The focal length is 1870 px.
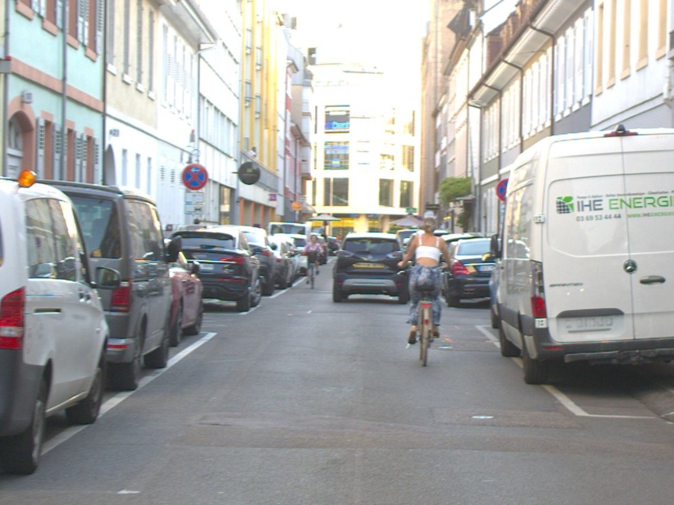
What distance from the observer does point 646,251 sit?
726 inches

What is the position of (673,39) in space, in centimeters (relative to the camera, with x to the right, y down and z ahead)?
(673, -424, 3774)

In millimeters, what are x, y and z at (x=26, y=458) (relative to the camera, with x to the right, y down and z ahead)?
(-1879, 1239, 11297)

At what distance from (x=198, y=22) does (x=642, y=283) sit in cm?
3946

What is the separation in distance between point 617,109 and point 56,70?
18.2m

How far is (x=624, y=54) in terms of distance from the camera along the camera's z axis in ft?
148

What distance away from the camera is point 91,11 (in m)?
37.3

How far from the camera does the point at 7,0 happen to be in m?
28.7

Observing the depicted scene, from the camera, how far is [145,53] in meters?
45.9

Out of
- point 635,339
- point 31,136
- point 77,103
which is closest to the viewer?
point 635,339

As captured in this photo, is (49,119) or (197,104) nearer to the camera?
(49,119)

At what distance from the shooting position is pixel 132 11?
43343mm

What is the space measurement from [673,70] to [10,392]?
1122 inches

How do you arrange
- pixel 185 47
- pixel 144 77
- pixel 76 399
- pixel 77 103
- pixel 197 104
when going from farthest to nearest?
pixel 197 104 > pixel 185 47 > pixel 144 77 > pixel 77 103 > pixel 76 399

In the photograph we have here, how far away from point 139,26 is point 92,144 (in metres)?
7.61

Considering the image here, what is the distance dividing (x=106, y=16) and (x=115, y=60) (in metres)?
1.06

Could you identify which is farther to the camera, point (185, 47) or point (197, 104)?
point (197, 104)

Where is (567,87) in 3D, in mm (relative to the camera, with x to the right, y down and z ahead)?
(7310, -5207, 59833)

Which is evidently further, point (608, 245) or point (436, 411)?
point (608, 245)

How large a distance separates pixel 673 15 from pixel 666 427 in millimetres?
22461

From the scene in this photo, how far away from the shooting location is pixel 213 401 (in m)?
17.7

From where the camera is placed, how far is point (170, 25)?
51211mm

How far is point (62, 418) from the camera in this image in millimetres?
12395
